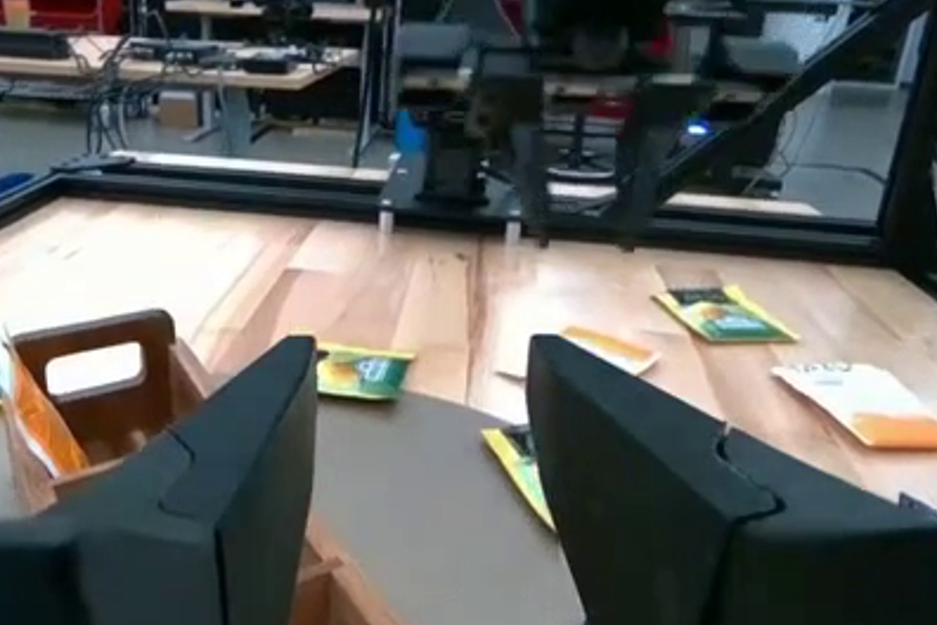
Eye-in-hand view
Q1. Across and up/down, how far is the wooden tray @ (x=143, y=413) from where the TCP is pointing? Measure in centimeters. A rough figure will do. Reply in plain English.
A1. For a straight-on approach to the wooden tray @ (x=143, y=413), shift the end effector 11 centimetres left and 13 centimetres down.

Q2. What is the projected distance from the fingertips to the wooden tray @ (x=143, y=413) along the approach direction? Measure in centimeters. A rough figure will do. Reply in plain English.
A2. Along the tool axis, the wooden tray @ (x=143, y=413) sits beyond the tool tip by 20 centimetres.

